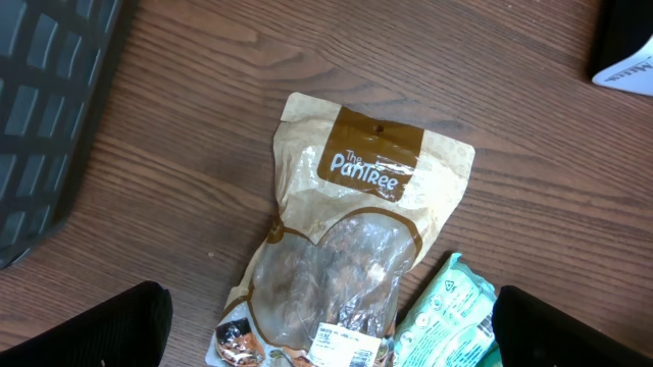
What depth would a depth sensor at the camera report for the point at 601,169? Answer in a sentence.

The depth is 30 centimeters.

Is the point at 360,258 nearer the camera than the point at 585,144, or is it the reverse? Answer in a sentence.

The point at 360,258 is in front.

Quick check: how far is the point at 339,282 from the point at 133,187? Answer in a sentence.

The distance is about 18 centimeters.

The point at 447,351 to the point at 585,144, how far? Answer in a sentence.

They're about 22 centimeters apart.

What distance is the point at 90,287 from the camera at? Tell me briefly.

Maybe 27 centimeters.

